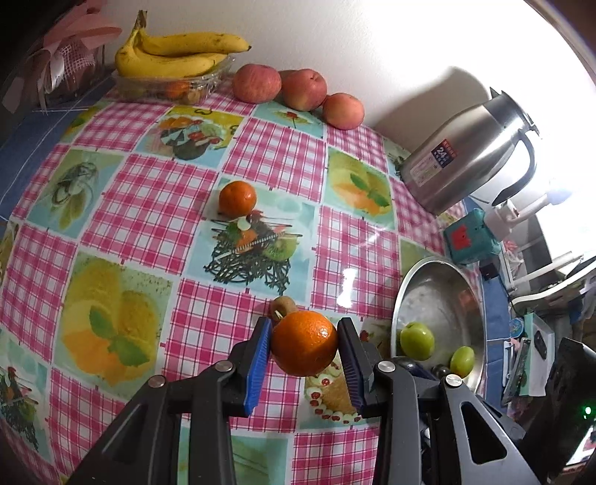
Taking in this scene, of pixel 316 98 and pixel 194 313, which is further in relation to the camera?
pixel 316 98

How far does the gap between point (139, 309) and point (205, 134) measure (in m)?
0.223

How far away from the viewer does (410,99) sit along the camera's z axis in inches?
12.79

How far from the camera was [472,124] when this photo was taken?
232 mm

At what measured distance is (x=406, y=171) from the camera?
1.201 feet

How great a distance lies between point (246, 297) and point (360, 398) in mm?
154

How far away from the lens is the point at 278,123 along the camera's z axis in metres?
0.300

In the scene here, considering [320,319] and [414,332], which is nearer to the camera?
[320,319]

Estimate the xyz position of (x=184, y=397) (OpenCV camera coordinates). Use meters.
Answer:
(-0.042, 0.047, 0.063)

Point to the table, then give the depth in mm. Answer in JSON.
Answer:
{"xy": [260, 157], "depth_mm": 261}

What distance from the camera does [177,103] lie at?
24.6 centimetres

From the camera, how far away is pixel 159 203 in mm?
197

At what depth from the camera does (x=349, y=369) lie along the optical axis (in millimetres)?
85

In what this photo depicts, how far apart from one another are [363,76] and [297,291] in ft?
1.294

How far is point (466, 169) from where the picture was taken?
0.276 m

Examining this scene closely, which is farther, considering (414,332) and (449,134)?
(449,134)

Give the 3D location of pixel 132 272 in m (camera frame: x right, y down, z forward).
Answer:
(-0.153, 0.009, 0.166)

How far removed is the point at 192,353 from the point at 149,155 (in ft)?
0.736
